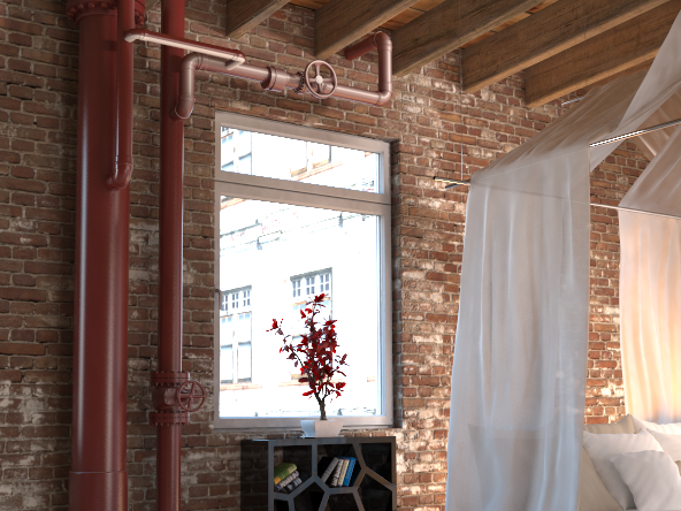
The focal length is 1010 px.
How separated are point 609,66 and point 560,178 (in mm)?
2392

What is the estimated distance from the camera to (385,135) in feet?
20.9

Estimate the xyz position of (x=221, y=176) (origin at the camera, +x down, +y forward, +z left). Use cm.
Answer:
(-44, 575, 67)

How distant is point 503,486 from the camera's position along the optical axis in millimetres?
4476

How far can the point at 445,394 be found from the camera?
251 inches

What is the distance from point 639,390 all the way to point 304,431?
1862 millimetres

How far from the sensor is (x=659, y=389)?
5540 millimetres

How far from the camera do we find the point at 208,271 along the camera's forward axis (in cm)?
554

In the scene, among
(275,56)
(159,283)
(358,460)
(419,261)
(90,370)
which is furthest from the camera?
(419,261)

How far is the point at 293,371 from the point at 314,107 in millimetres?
1562

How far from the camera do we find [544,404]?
4.45 metres

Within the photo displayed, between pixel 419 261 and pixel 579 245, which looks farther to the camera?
pixel 419 261

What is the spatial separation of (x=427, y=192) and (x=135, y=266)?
2.06m

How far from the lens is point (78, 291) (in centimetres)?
489

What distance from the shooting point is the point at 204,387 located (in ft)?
17.8

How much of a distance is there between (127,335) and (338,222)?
5.63ft

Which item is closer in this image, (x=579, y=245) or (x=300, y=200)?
(x=579, y=245)

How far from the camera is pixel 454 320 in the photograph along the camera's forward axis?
256 inches

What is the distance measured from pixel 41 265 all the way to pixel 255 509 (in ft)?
5.48

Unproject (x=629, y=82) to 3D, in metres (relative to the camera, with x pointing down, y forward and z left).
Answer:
(-0.87, 5.12, -1.45)

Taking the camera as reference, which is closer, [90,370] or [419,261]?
[90,370]

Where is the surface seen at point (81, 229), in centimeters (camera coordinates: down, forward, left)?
(-12, 493, 124)

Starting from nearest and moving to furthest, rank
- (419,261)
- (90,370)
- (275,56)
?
(90,370) → (275,56) → (419,261)
